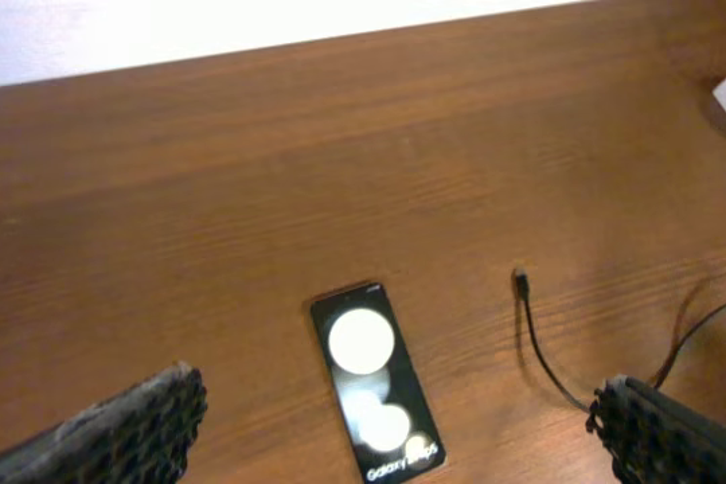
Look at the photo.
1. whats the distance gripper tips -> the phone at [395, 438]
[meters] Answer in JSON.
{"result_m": 0.295}
